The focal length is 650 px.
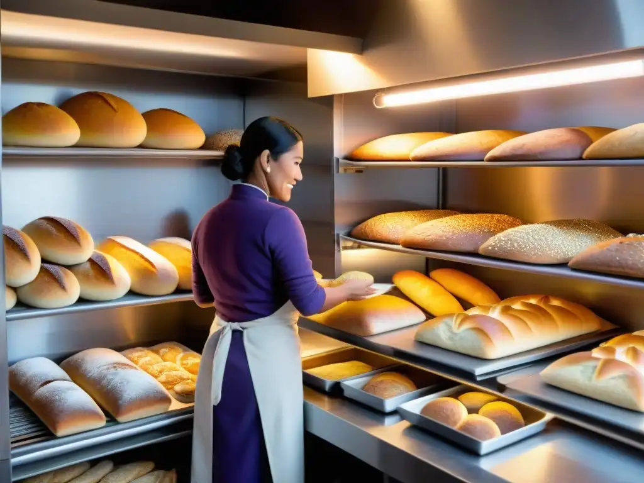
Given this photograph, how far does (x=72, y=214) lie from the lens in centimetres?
236

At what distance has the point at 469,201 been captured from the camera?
8.05ft

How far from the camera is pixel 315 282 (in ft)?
5.83

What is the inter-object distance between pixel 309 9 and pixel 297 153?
103 centimetres

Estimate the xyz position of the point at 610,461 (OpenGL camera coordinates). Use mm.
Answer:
(655, -501, -1467)

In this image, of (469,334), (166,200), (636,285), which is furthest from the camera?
(166,200)

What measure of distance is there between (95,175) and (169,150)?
0.39 m

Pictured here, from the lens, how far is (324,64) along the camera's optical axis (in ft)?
7.16

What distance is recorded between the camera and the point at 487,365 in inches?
65.6

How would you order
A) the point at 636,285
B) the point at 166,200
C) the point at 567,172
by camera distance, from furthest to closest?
the point at 166,200 → the point at 567,172 → the point at 636,285

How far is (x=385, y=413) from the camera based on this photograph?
5.87 feet

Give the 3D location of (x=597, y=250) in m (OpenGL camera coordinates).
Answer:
(0.67, -0.02, -1.57)

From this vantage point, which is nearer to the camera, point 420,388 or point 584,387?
point 584,387

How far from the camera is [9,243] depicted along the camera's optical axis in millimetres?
1890

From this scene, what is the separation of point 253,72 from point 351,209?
0.65 meters

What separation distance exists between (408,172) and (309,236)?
1.48ft

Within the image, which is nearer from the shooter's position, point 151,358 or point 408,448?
point 408,448

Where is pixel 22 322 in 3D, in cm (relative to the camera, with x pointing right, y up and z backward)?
(-105, -28, -228)

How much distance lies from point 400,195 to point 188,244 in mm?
817

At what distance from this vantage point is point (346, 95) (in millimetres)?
2246

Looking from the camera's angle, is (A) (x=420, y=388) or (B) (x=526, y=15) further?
(A) (x=420, y=388)

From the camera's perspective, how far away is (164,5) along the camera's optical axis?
100 inches

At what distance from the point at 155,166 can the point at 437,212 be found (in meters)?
1.10
